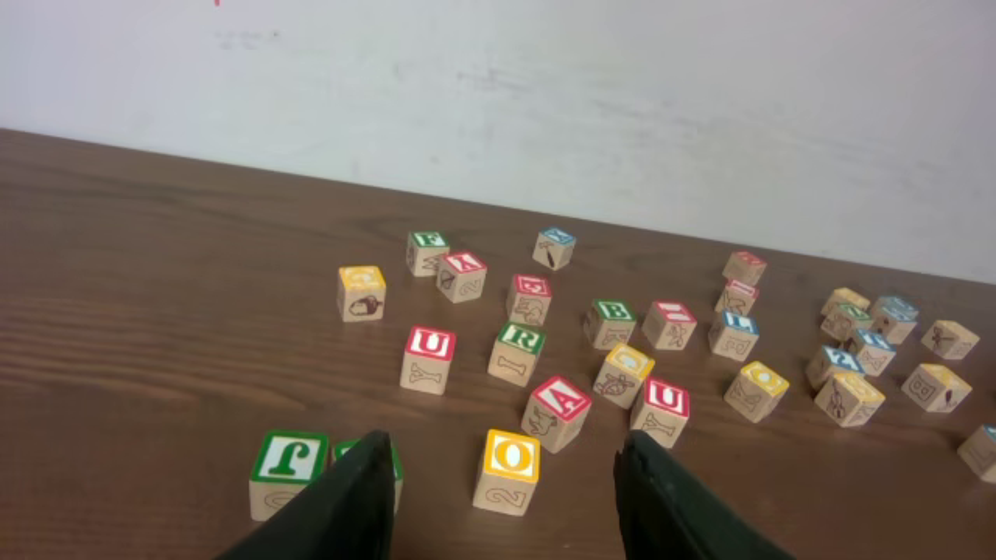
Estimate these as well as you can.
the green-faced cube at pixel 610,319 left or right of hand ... right
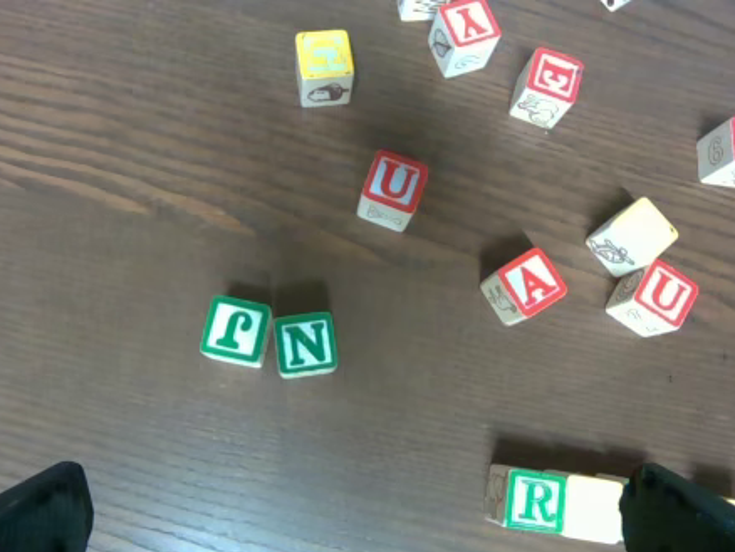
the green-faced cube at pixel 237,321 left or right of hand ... left
